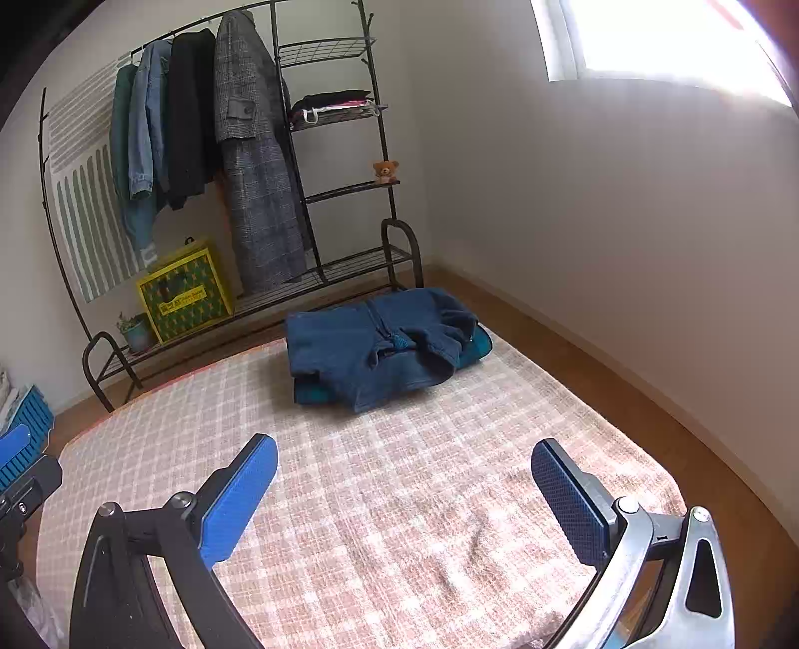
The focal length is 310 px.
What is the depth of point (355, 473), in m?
0.32
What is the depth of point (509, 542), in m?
0.23
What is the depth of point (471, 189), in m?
1.18
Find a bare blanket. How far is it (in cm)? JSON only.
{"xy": [403, 523], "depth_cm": 26.5}
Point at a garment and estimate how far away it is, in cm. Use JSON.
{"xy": [381, 348], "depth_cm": 41.9}
